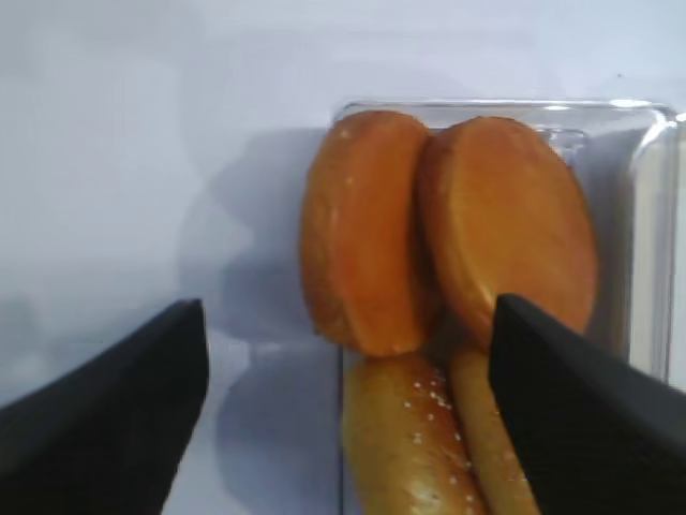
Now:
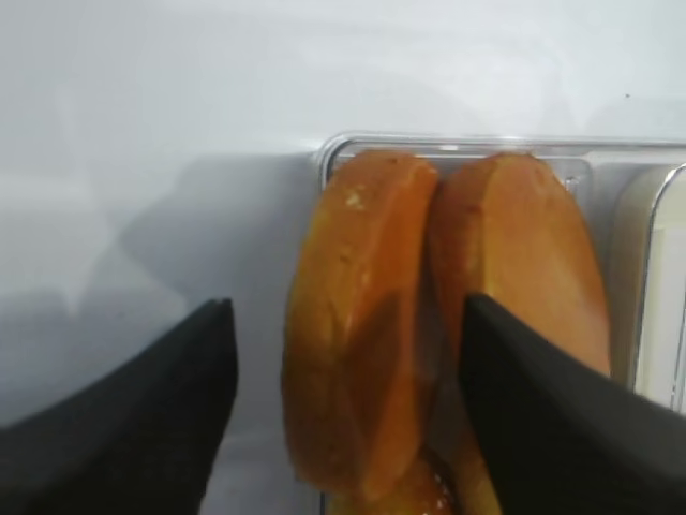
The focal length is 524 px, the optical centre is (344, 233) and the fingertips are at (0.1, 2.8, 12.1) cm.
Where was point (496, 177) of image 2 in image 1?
[471, 129]
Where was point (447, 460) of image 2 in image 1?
[443, 357]
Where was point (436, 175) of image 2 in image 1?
[426, 132]
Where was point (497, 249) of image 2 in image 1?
[466, 179]
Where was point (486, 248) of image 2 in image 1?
[454, 176]
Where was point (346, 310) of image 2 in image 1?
[334, 200]
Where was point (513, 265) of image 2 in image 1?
[483, 193]
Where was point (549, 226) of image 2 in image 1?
[529, 173]
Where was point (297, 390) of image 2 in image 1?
[305, 257]
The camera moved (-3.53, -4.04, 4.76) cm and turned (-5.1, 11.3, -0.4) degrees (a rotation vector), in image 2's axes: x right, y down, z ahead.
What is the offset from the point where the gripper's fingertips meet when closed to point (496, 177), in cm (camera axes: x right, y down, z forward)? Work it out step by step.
Match in image 1: (471, 129)
Lens distortion: small
With the camera's turn undone = (471, 129) rotated by (5.1, -11.3, 0.4) degrees = (368, 84)
Shift in x = 368 - 496 = -128 px
Pixels from centre = 368 - 344 = 24 px
Depth = (focal length * move right - pixels from centre * move ahead) / shift = (524 * (-3.53) - 24 * 4.76) / (-128) = (-1849.72 - 114.24) / (-128) = -1963.96 / (-128) = 15.3 cm
Right of the camera = (x - centre x) * depth / focal length = (496 - 344) * 15.3 / 524 = 4.4 cm
Down from the camera = (y - centre y) * depth / focal length = (177 - 233) * 15.3 / 524 = -1.6 cm
From the fingertips = (right, down, depth) - fingertips = (4.4, -1.6, 15.3) - (0.1, 2.8, 12.1) = (4.3, -4.4, 3.2) cm
Would the fingertips close on that exact spot? no
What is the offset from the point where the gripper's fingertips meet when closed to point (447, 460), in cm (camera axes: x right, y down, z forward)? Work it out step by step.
Match in image 1: (443, 357)
Lens distortion: small
With the camera's turn undone = (443, 357) rotated by (5.1, -11.3, 0.4) degrees = (337, 307)
Shift in y = 307 - 460 = -153 px
Pixels from centre = 307 - 233 = 74 px
Depth = (focal length * move down - pixels from centre * move ahead) / shift = (524 * (-4.04) - 74 * 4.76) / (-153) = (-2116.96 - 352.24) / (-153) = -2469.2 / (-153) = 16.1 cm
Right of the camera = (x - centre x) * depth / focal length = (447 - 344) * 16.1 / 524 = 3.2 cm
Down from the camera = (y - centre y) * depth / focal length = (460 - 233) * 16.1 / 524 = 7.0 cm
From the fingertips = (right, down, depth) - fingertips = (3.2, 7.0, 16.1) - (0.1, 2.8, 12.1) = (3.1, 4.2, 4.0) cm
Would the fingertips close on that exact spot? no
